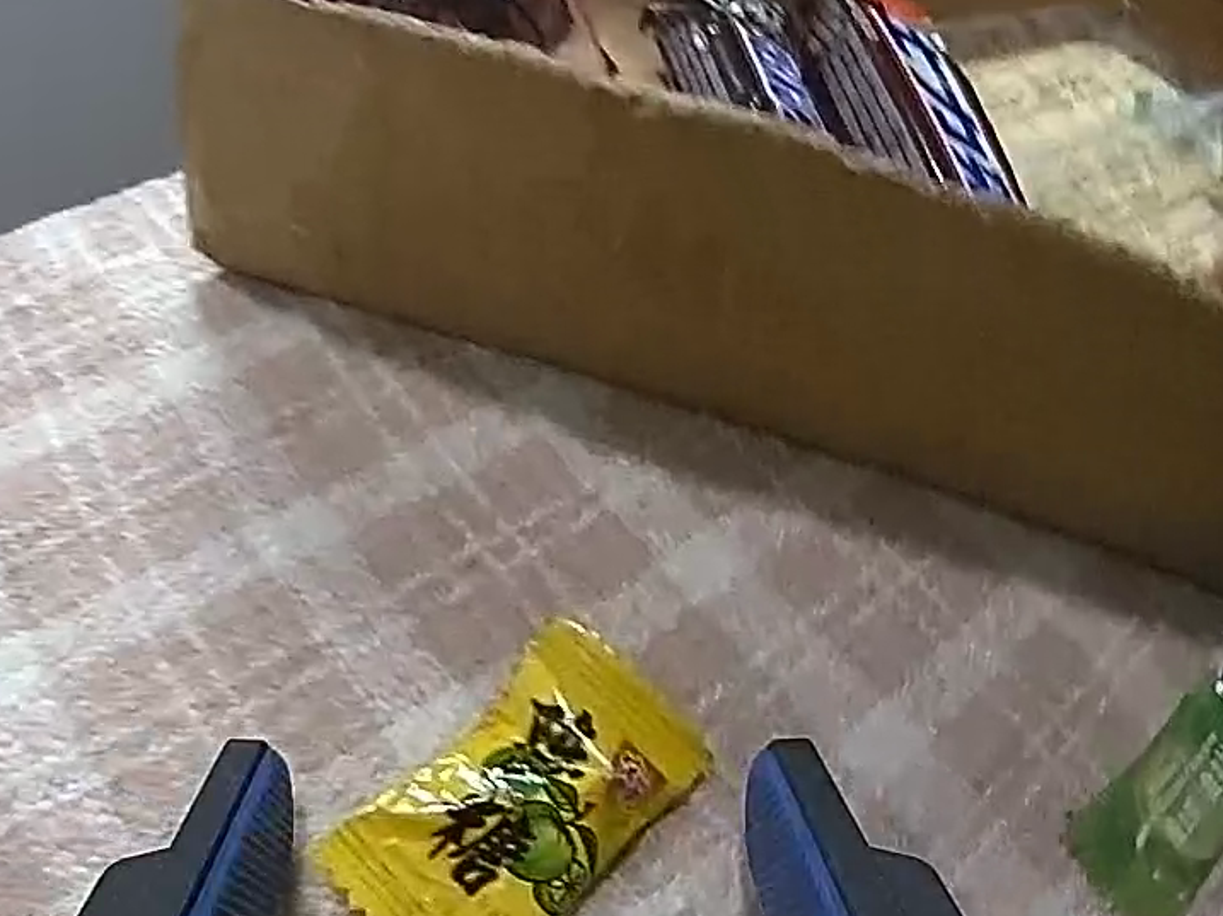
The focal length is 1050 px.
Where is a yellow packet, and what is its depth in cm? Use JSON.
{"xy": [488, 840], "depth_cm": 11.8}
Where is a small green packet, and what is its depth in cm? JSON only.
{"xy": [1208, 771], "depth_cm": 14.1}
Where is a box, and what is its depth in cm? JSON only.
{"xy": [498, 193], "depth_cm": 14.3}
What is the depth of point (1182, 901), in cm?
12.8
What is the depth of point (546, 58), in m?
0.12
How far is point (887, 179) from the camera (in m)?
0.12
